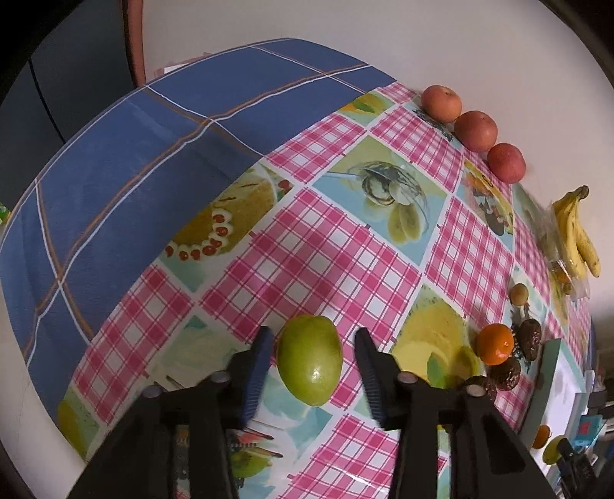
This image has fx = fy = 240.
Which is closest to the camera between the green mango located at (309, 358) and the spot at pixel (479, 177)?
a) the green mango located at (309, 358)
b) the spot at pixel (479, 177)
a) the green mango located at (309, 358)
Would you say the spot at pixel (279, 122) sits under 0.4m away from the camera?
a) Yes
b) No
a) Yes
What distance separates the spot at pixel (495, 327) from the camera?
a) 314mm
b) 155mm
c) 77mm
b) 155mm
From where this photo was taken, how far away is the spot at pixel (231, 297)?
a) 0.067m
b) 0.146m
b) 0.146m
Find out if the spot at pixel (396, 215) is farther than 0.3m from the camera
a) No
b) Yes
a) No
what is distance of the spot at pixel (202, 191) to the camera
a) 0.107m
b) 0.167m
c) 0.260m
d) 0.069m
b) 0.167m
